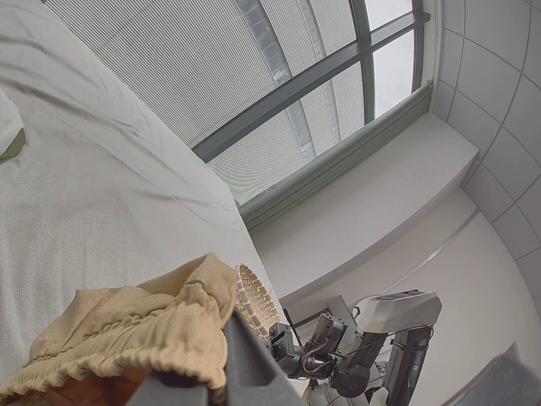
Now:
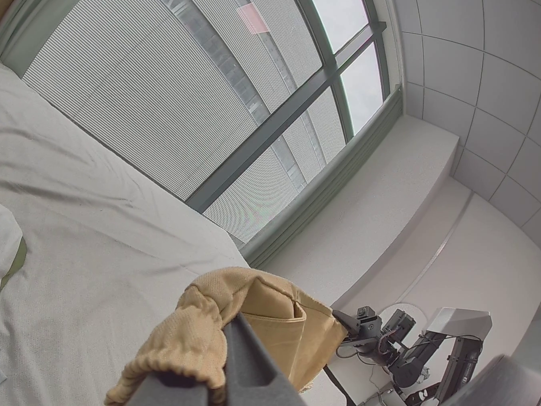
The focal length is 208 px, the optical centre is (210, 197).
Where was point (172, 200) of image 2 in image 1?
[177, 141]
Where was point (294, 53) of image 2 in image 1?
[329, 19]
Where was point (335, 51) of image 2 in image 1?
[372, 29]
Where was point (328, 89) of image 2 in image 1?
[357, 63]
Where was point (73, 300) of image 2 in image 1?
[60, 196]
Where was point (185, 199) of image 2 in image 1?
[190, 147]
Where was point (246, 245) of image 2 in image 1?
[244, 204]
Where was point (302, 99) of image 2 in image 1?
[329, 67]
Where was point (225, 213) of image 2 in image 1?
[228, 168]
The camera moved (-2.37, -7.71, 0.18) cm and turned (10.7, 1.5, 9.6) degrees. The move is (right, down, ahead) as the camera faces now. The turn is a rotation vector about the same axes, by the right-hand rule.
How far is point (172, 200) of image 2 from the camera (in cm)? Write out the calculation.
In image 1: (177, 141)
Lens distortion: small
Corrected for the turn = (177, 141) rotated by (-10.7, -1.5, -9.6) degrees = (167, 187)
Shift in y = 187 - 200 = -13 px
Pixels from centre = 187 - 197 = -10 px
Depth = (focal length * move down - pixels from centre * move ahead) / shift = (208 * (-7.71) - (-10) * 0.18) / (-13) = (-1603.68 - (-1.8)) / (-13) = -1601.88 / (-13) = 123.2 cm
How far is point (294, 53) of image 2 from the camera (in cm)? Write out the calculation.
In image 1: (329, 19)
Lens distortion: too large to triangulate
Depth ~ 127.2 cm
